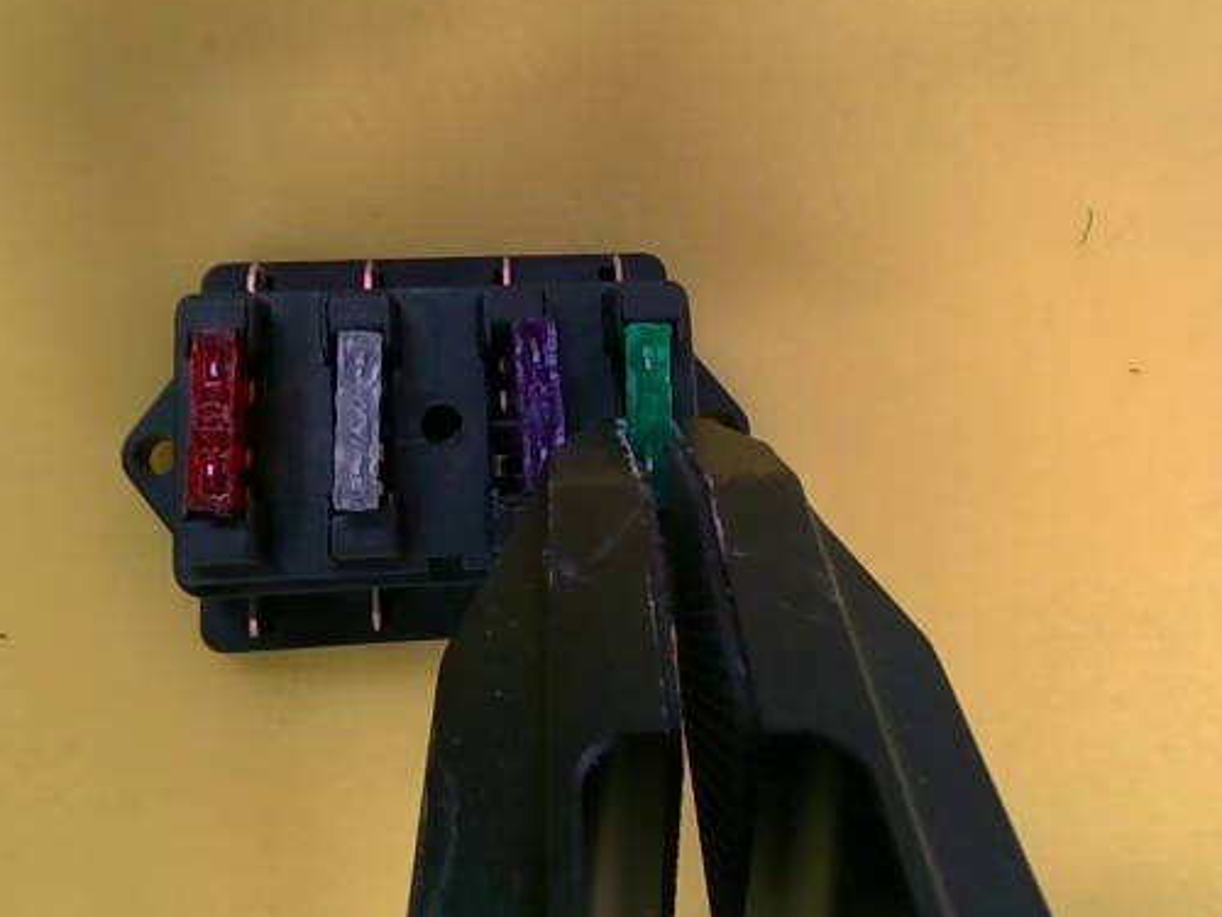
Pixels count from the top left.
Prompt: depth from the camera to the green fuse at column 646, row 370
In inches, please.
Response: Looks like 4 in.

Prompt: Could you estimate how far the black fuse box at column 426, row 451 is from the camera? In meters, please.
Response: Estimated at 0.12 m.

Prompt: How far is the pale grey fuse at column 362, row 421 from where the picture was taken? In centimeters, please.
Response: 11 cm.

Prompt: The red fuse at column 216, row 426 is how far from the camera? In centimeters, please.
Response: 11 cm, roughly.

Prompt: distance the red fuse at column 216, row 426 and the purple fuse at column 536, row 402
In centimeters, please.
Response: About 4 cm apart.

